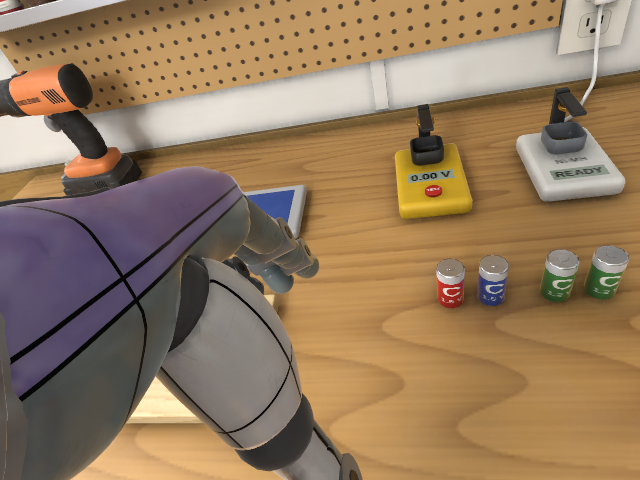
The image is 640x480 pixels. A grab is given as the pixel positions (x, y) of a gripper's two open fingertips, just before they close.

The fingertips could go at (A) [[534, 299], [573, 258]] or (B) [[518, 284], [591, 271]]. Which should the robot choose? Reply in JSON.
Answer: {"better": "A", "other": "blocked"}

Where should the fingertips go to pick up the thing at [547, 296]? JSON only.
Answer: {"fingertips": [[532, 254], [574, 310]]}

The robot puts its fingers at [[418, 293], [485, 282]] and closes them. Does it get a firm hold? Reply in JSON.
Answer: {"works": false, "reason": "blocked"}

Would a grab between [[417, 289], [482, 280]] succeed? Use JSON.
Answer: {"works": false, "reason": "blocked"}

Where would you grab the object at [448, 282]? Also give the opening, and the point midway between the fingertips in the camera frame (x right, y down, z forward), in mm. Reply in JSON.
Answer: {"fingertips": [[435, 264], [460, 315]], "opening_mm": 71, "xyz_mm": [130, 49, 418]}

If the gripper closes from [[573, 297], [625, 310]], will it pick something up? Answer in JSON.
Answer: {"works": false, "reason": "misses"}

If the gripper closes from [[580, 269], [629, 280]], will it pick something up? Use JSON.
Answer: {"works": true}

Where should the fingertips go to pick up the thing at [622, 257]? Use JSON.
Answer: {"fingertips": [[574, 268], [634, 286]]}

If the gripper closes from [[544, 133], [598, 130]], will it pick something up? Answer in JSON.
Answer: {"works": true}

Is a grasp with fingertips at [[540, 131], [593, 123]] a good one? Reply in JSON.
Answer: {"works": true}

